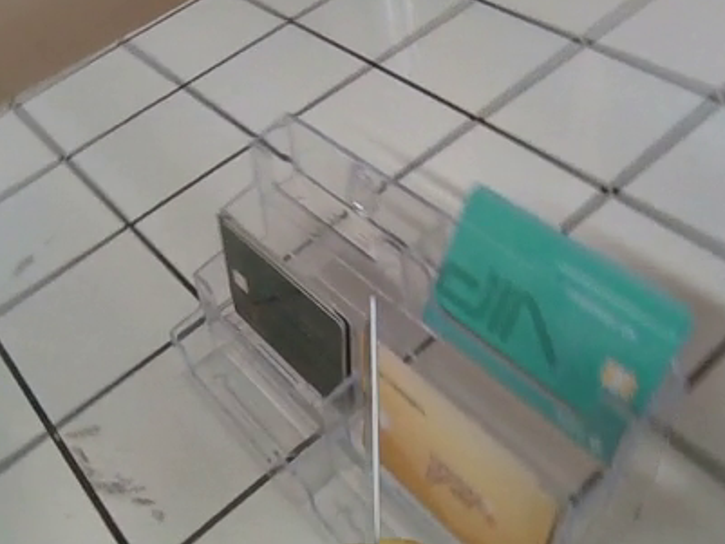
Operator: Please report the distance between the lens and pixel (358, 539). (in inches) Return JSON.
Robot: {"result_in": 11.3}
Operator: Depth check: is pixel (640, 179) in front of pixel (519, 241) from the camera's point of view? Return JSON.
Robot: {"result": false}
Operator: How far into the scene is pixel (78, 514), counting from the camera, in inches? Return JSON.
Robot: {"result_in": 12.5}
